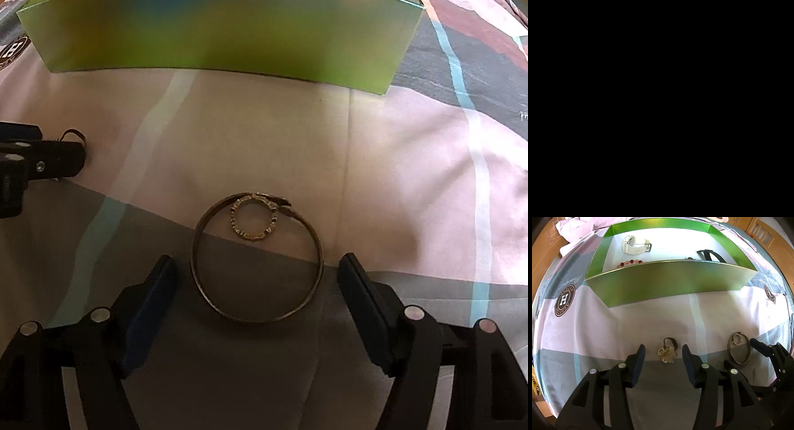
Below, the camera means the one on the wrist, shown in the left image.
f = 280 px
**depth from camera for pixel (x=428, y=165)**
Close to 5.6 inches.

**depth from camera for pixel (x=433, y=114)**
Close to 6.2 inches.

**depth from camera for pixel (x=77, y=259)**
Close to 4.6 inches.

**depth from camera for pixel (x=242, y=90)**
Close to 6.2 inches.

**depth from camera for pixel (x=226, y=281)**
Close to 4.7 inches.

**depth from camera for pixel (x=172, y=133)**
Close to 5.7 inches.

